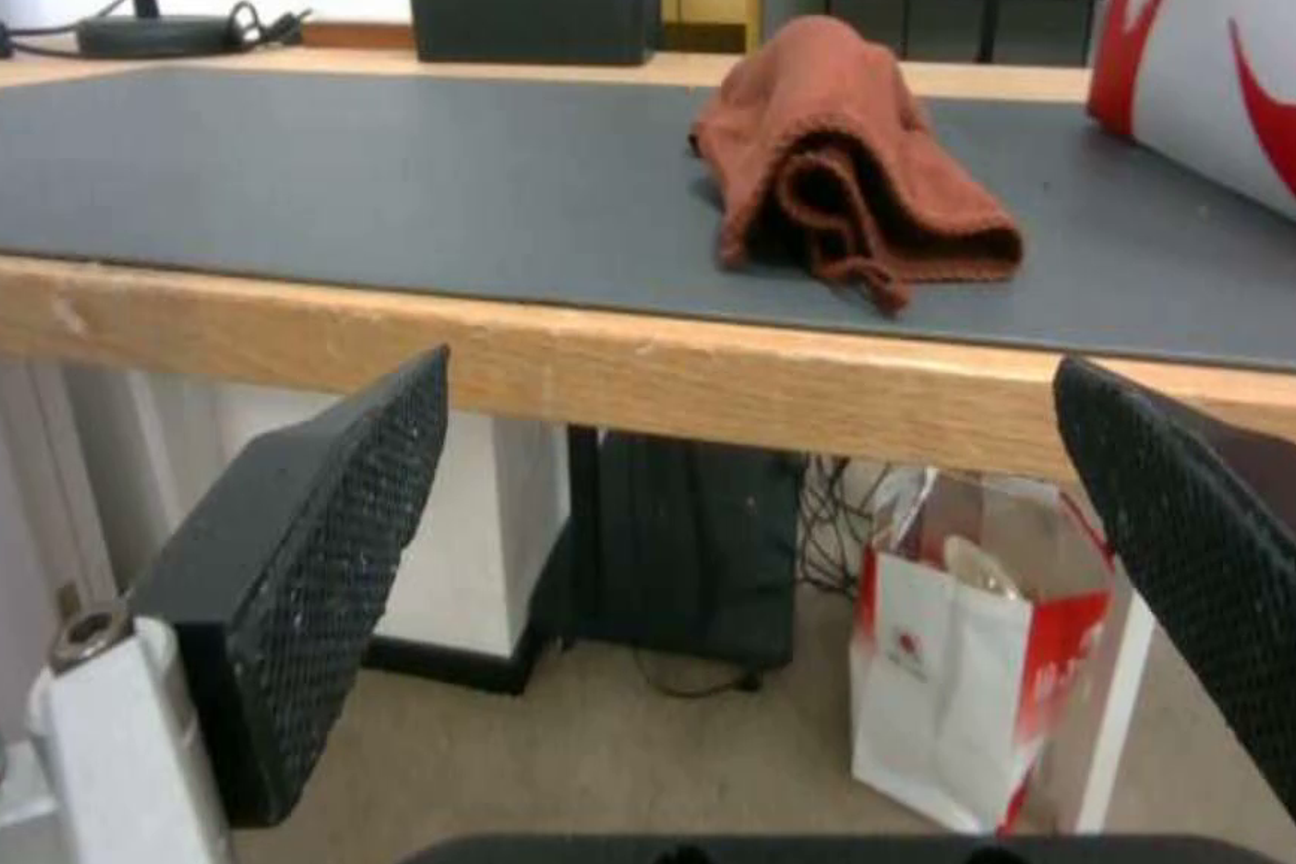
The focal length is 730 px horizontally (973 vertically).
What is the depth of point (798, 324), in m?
0.198
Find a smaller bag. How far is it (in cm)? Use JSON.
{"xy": [1036, 573], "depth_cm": 101.4}
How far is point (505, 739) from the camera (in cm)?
108.2
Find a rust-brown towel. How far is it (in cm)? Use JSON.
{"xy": [817, 133], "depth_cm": 21.2}
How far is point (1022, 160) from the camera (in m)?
0.368
